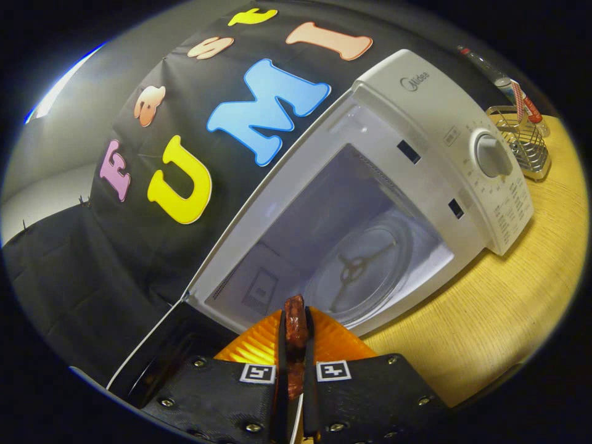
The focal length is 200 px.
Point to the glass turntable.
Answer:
(370,271)

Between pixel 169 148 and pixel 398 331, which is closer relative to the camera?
pixel 398 331

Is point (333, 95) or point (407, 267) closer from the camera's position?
point (407, 267)

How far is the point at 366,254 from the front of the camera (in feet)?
1.08

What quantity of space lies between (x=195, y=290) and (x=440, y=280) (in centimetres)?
30.6

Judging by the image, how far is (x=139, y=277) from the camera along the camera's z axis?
2.478 feet

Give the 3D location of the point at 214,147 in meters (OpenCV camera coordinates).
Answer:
(-0.264, -0.281, 0.583)

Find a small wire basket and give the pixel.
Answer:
(524, 145)

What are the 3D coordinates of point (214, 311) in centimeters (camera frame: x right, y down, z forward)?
(-11.2, 13.9, 23.6)

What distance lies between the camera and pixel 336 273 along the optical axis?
0.36m

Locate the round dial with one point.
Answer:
[492,155]

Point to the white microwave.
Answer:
(420, 105)

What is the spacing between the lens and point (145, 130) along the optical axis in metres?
0.62

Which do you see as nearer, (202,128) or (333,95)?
(333,95)

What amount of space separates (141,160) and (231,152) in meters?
0.49

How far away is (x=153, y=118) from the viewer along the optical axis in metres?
0.59

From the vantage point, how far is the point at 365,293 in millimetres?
267

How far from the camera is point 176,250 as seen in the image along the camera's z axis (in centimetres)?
71.0

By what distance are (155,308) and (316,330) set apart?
989mm

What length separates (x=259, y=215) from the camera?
0.565ft

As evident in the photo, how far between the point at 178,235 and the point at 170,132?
47.1cm

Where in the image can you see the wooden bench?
(512, 308)
